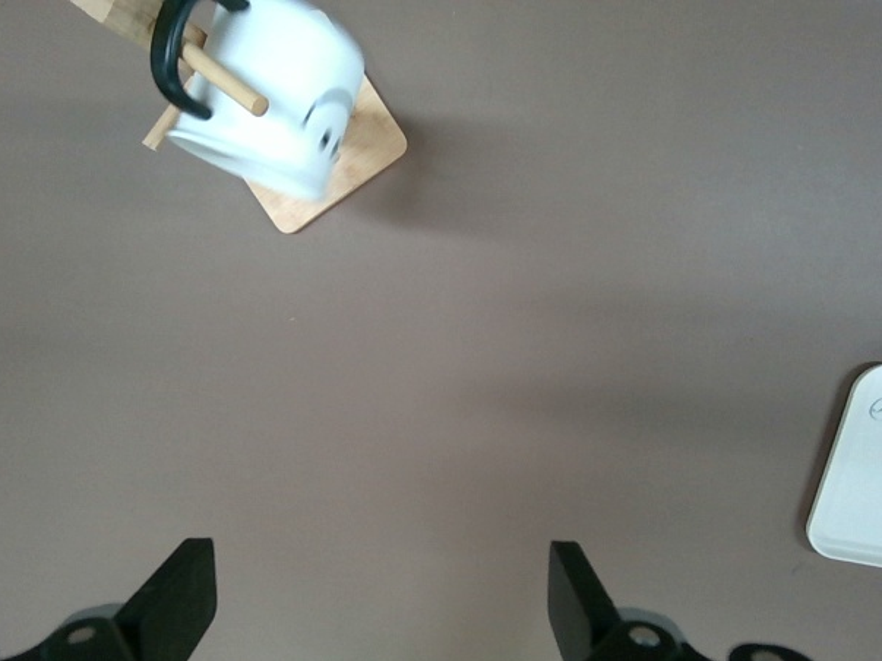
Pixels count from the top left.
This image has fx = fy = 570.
How far the fingers are from the handle at (171, 22)? Write numbers in words. Answer: Twenty-six centimetres.
Operator question: how far should I jog the arm left/right and up/down to center on the cup? Write numbers in words. Answer: Left six centimetres, up twenty-one centimetres.
What is the projected distance from the fingertips to the cup along the approach direction? Write numbers in words. Answer: Fifteen centimetres.
